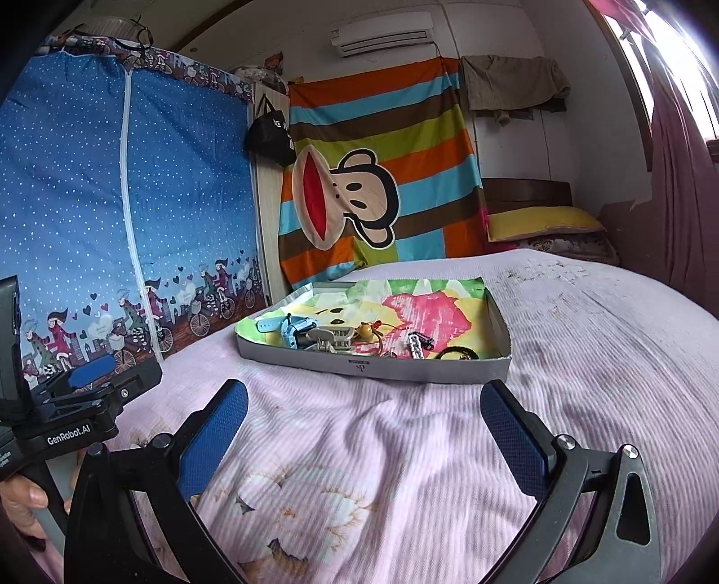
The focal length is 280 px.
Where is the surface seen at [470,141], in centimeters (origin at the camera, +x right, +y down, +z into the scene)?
(66.9, -98.7, 138.4)

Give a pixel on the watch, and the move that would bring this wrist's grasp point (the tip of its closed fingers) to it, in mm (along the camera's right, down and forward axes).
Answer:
[292,328], offset (-88, -4, 214)

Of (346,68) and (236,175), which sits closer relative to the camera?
(236,175)

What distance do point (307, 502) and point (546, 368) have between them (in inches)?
10.45

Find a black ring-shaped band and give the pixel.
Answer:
[456,354]

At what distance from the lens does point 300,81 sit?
1.61 meters

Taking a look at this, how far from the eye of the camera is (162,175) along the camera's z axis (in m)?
0.75

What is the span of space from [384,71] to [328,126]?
2.030 feet

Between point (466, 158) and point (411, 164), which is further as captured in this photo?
point (411, 164)

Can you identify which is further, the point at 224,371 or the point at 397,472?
the point at 224,371

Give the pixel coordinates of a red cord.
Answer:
[366,333]

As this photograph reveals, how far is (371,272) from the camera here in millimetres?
702

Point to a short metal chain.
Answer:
[416, 346]

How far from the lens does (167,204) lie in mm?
800

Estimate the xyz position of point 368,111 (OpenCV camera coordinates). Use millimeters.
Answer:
(51, -1306, 1555)

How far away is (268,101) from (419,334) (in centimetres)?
170.1

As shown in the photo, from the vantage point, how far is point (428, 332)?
0.39 metres

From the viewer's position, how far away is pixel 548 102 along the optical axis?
1170 millimetres

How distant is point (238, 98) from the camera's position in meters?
1.08

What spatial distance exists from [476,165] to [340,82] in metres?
1.13

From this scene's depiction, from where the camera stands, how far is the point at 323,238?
152.2 centimetres

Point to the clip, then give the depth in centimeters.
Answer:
[330, 339], 32.1 centimeters
